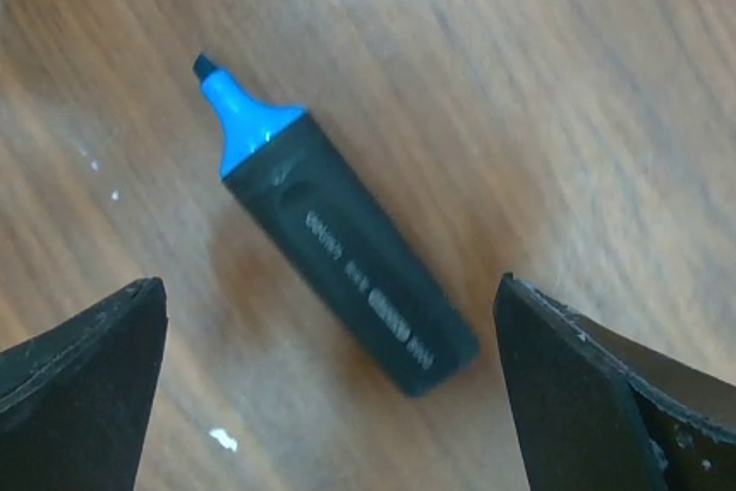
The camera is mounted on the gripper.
[request] What's the spacing between the jaw tips and the black highlighter pen?
[reply] roughly 1.6 cm
